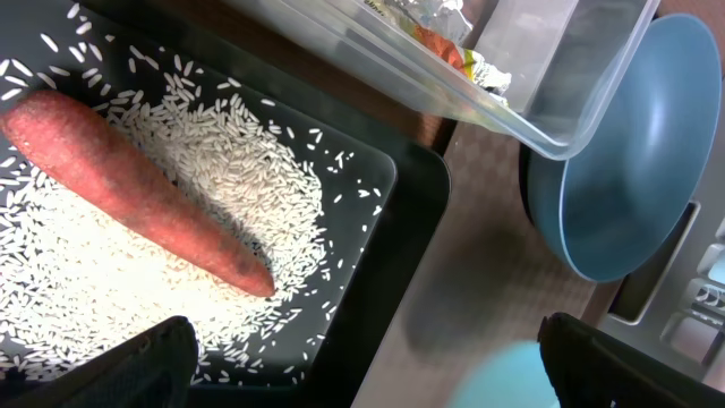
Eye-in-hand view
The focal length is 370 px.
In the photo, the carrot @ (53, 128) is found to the left of the gripper.
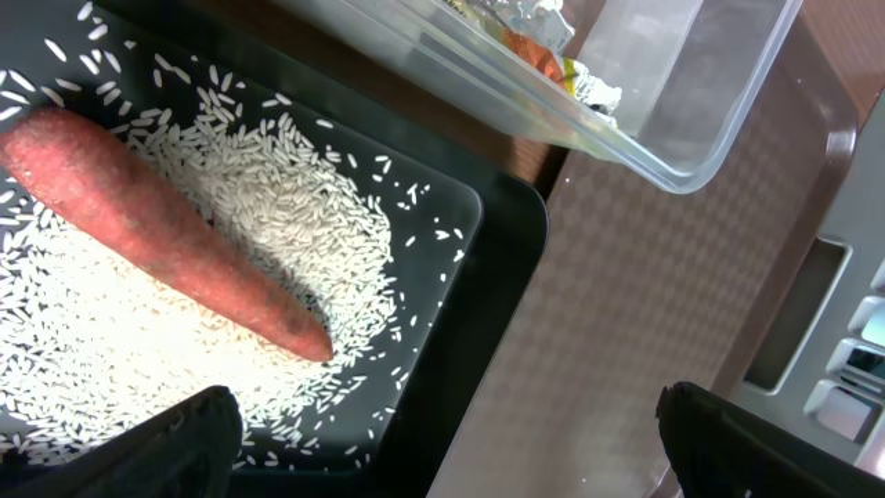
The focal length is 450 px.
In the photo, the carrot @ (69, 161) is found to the left of the gripper.
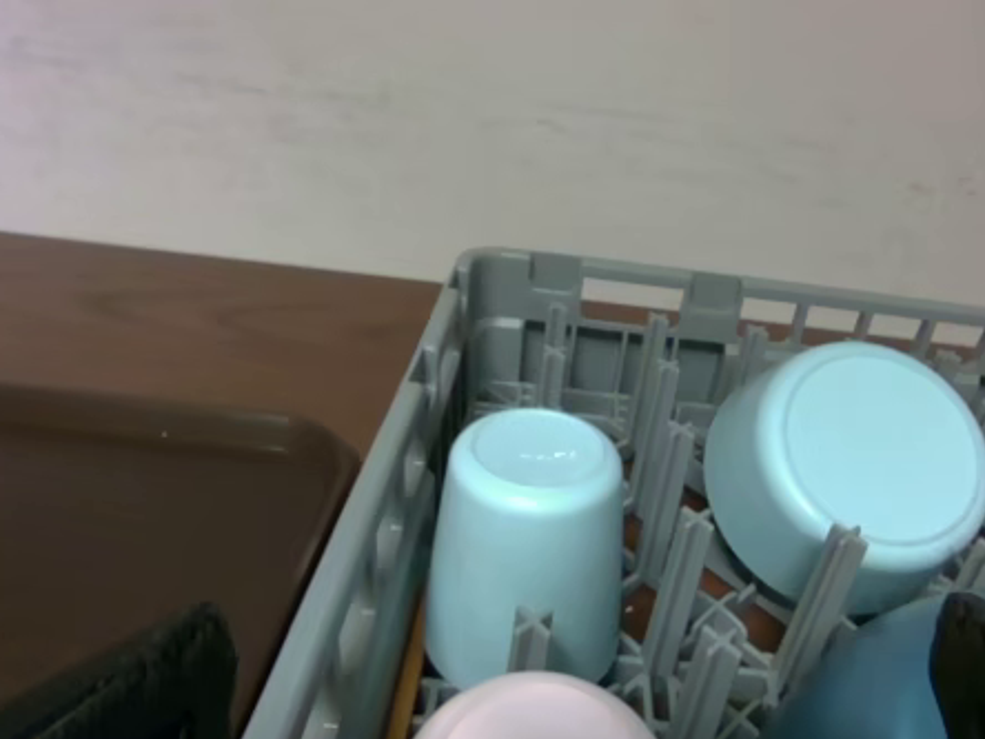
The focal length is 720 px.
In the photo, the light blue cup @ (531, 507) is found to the left of the gripper.
